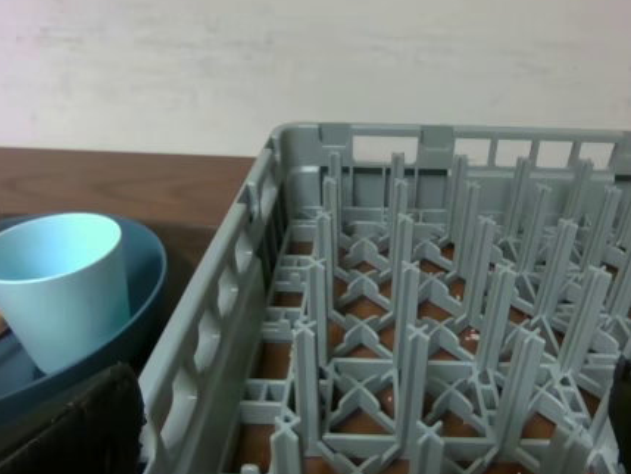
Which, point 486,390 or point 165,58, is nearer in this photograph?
point 486,390

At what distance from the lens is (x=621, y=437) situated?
0.261 ft

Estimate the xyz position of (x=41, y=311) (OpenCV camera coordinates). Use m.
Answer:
(-0.144, 0.039, 0.269)

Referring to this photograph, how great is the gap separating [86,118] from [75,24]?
0.370ft

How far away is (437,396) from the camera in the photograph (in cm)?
27.4

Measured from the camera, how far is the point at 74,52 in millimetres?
591

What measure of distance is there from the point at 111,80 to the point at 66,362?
41.6cm

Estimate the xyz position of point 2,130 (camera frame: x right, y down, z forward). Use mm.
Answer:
(-406, -140, 663)

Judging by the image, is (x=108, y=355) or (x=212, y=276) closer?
(x=212, y=276)

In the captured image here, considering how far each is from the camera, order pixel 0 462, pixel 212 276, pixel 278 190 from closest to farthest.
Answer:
pixel 0 462
pixel 212 276
pixel 278 190

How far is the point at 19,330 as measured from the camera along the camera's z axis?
0.919 ft

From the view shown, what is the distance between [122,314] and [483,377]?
0.735 feet

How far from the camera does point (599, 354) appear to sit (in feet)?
0.957

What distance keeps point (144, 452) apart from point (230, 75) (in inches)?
18.80

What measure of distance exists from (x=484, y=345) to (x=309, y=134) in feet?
0.784

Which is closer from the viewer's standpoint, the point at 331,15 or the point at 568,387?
the point at 568,387

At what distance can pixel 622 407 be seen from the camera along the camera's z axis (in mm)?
79

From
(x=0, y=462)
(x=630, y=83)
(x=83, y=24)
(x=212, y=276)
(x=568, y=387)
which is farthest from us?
(x=83, y=24)

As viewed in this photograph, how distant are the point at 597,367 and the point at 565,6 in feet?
1.263

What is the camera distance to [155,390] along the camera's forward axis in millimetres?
184

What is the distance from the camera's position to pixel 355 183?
1.474ft

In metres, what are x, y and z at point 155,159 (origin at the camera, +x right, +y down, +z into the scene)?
(-0.200, -0.098, 0.625)

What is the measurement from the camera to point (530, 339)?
222mm
